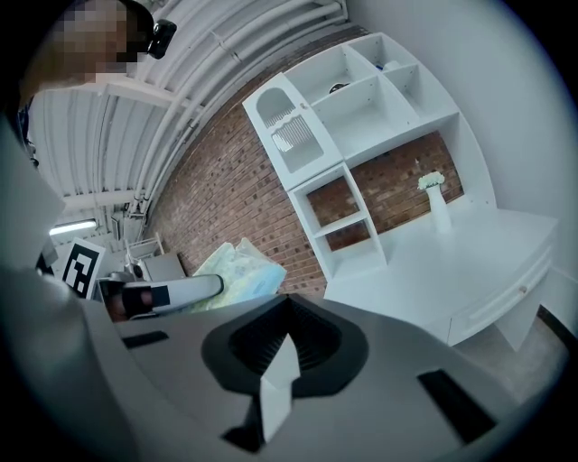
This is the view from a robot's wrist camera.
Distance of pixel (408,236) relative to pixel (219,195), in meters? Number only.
1.528
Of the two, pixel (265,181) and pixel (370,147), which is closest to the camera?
pixel (370,147)
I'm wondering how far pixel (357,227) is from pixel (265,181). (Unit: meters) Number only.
0.761
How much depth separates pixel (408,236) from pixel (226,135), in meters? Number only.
0.507
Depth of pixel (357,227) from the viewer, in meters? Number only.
0.842
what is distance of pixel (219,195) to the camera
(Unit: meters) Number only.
1.238
